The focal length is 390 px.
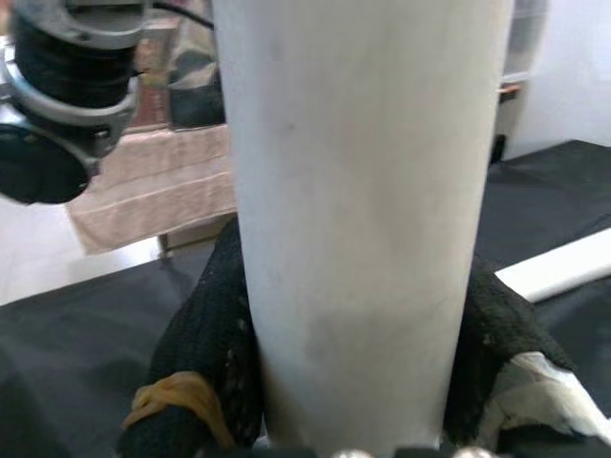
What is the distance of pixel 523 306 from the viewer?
0.06 m

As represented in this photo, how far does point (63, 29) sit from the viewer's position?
19.9 centimetres

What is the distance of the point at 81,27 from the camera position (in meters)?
0.20

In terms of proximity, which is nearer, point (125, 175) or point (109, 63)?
point (109, 63)

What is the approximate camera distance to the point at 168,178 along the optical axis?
69.0cm

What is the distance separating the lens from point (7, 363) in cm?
25.4

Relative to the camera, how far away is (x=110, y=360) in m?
0.26

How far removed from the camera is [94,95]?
23.3 centimetres

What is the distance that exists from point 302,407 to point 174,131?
67.6 cm

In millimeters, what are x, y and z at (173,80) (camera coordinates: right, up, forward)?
(-218, 235, 632)

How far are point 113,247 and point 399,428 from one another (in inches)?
29.02

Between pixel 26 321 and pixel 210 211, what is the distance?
476mm

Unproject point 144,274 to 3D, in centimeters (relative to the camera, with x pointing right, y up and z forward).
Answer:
(-14.5, -4.5, 34.7)

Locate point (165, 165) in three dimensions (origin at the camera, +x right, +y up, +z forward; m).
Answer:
(-0.247, 0.103, 0.678)

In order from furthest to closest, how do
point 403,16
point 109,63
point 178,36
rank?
point 178,36 → point 109,63 → point 403,16

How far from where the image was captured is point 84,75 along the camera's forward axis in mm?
222

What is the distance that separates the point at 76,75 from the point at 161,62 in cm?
43.6

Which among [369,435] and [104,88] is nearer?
[369,435]

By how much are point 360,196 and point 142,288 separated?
0.32m

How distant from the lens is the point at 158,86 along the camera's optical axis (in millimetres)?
625

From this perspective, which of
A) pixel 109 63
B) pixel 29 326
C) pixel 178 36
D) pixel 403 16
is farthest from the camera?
pixel 178 36

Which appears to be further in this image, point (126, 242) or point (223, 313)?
point (126, 242)
